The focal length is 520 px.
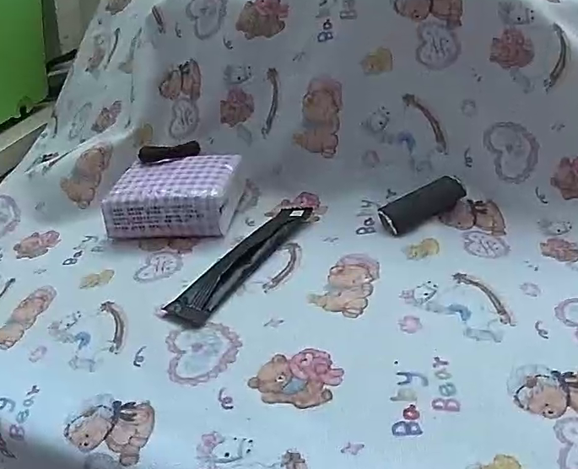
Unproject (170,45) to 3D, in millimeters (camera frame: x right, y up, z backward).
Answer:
(-86, 136, -344)

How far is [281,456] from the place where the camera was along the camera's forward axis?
15.5cm

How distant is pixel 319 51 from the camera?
0.965 ft

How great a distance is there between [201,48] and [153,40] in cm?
4.7

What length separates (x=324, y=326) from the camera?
0.210 meters

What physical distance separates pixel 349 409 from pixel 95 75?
374 millimetres

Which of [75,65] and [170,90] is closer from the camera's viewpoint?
[170,90]

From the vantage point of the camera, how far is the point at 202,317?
223 millimetres

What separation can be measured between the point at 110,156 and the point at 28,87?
0.311 metres

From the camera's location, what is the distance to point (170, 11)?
33.7 cm

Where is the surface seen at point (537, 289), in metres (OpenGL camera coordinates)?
(0.115, -0.022, -0.220)

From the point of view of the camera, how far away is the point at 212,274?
0.246 meters

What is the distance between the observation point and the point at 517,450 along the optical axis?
146mm

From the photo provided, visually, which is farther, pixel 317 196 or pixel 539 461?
pixel 317 196

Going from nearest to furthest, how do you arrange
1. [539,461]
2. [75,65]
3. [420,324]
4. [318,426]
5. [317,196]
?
[539,461]
[318,426]
[420,324]
[317,196]
[75,65]

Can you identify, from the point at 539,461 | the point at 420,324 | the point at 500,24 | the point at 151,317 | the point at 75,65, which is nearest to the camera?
the point at 539,461

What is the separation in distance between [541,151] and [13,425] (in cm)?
30.3

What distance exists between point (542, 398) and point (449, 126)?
0.572 ft

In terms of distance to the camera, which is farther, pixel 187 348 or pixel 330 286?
pixel 330 286

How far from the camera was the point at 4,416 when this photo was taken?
0.608ft

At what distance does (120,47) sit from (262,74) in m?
0.169

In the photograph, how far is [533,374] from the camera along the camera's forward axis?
174 mm

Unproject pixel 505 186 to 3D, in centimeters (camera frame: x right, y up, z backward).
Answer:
(12.2, 3.2, -28.0)
